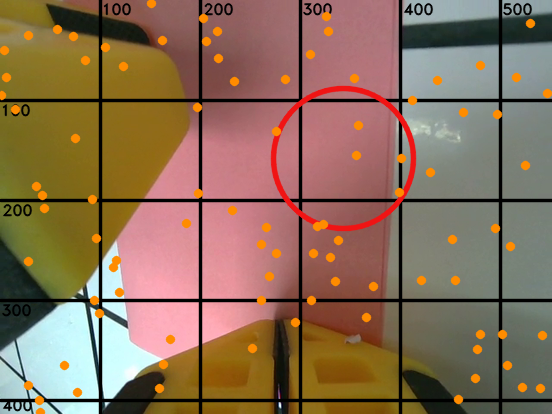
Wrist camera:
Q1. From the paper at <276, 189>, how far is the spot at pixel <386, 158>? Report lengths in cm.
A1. 2.7 cm.

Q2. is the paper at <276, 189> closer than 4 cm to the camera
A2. No.

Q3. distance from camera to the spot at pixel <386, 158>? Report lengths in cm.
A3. 6.7 cm.

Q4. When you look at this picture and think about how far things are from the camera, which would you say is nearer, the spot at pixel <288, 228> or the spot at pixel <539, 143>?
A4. The spot at pixel <539, 143>.

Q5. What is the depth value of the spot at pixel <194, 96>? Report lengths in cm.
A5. 9.0 cm.

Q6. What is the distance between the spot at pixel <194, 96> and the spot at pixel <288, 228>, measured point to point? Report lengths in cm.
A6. 4.3 cm.

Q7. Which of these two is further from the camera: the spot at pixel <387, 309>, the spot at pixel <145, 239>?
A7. The spot at pixel <145, 239>.

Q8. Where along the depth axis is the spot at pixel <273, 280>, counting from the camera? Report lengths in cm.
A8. 9.1 cm.

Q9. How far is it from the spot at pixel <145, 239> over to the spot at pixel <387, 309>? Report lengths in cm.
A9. 8.2 cm.

